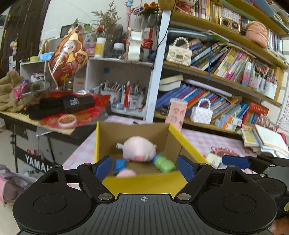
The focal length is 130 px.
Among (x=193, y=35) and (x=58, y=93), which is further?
(x=58, y=93)

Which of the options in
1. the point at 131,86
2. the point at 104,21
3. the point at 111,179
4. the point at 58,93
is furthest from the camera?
the point at 131,86

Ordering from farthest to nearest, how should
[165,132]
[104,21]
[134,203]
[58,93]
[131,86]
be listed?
1. [131,86]
2. [58,93]
3. [104,21]
4. [165,132]
5. [134,203]

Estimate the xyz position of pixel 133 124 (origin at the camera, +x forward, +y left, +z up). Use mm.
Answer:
(404, 37, 0)

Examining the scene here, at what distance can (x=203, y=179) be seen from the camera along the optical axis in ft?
0.248

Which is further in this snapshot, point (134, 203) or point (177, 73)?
point (177, 73)

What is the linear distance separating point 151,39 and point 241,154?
79.0 cm

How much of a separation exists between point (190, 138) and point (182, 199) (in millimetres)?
605

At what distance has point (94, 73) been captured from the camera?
31.45 inches

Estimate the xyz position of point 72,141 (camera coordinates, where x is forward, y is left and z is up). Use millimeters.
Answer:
(465, 281, -64)

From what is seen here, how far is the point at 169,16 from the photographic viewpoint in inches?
19.31

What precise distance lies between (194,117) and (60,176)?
716 mm

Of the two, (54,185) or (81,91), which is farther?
(81,91)

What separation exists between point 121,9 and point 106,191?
1.010 metres

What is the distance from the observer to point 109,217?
4.6 cm

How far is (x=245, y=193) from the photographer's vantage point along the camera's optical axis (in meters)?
0.052

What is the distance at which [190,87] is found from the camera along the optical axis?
0.722 meters

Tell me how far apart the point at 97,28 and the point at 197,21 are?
0.656 meters

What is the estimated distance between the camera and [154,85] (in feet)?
2.135

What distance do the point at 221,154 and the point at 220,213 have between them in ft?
1.915

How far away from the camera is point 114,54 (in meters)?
0.712

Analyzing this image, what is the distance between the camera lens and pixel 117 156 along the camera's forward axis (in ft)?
1.371

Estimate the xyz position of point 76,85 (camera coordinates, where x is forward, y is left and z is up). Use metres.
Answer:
(0.784, 0.455, 0.257)
